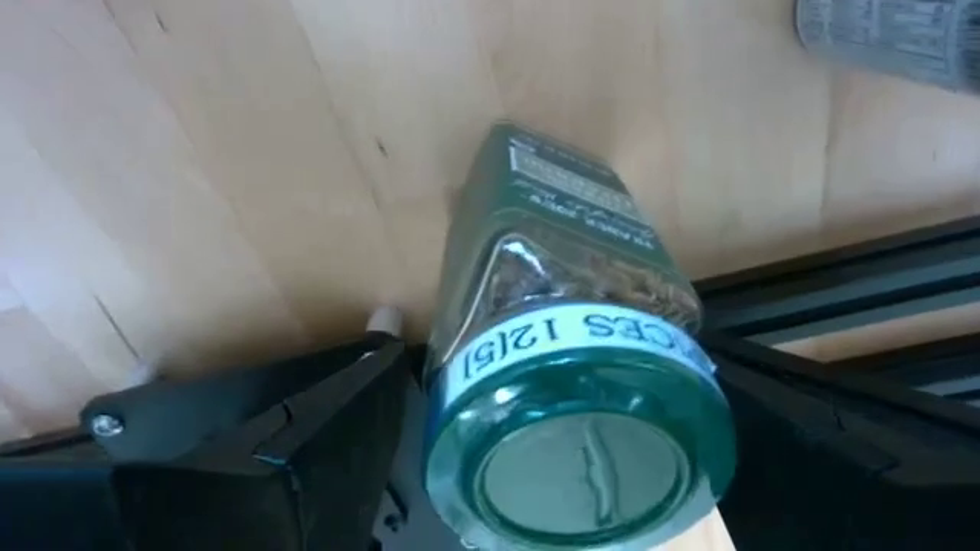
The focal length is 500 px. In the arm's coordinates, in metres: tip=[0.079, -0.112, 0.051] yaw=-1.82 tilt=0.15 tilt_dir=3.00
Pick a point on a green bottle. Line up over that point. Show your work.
Green bottle: at (567, 398)
Spot straight below the gripper: (540, 367)
Error right in the picture ≈ 0.001 m
Error up in the picture ≈ 0.022 m, after correcting for the viewing angle (in raw pixels, the point is below the landing spot)
Picture right, in the arm's axes = (cos(yaw), sin(yaw)) = (cos(-1.82), sin(-1.82)) = (-0.247, -0.969)
Picture up, in the arm's axes = (-sin(yaw), cos(yaw)) = (0.969, -0.247)
Move = error right × picture right + error up × picture up = 0.001 × (-0.247, -0.969) + 0.022 × (0.969, -0.247) = (0.021, -0.006) m
Goal = tip + move = (0.079, -0.112) + (0.021, -0.006) = (0.100, -0.118) m
Distance to move = √(0.021² + (-0.006)²) = 0.022 m
Lined up to begin with (within 0.02 m)? 0.022 ≥ 0.02, so no
